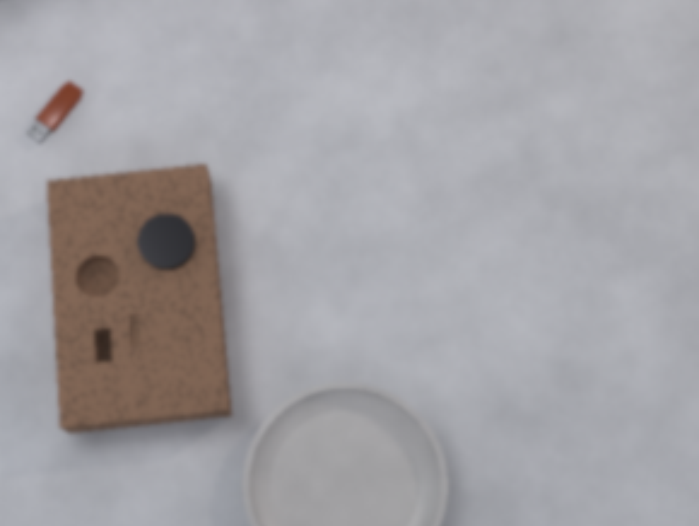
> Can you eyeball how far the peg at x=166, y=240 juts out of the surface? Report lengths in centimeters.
Approximately 0.7 cm
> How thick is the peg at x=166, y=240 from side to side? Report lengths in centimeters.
Approximately 3.8 cm
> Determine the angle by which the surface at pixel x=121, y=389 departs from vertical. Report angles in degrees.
Approximately 90°
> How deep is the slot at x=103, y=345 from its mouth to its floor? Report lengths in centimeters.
Approximately 1.7 cm
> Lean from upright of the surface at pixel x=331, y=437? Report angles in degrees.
Approximately 90°
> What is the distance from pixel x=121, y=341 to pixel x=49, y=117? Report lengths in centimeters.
Approximately 17.8 cm
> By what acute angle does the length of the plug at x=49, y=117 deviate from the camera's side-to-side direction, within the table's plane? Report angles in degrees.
Approximately 55°
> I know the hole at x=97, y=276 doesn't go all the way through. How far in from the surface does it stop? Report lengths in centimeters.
Approximately 1.2 cm
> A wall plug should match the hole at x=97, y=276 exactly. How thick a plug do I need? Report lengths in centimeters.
Approximately 2.9 cm
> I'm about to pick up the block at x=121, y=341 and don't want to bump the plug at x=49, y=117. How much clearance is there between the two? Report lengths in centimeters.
Approximately 3.9 cm
